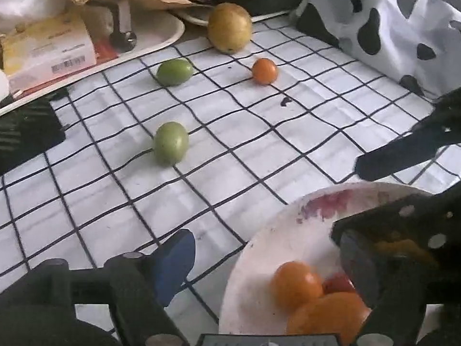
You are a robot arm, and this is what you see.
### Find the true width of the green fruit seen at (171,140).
1.1 inches

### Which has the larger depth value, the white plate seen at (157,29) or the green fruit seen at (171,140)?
the white plate

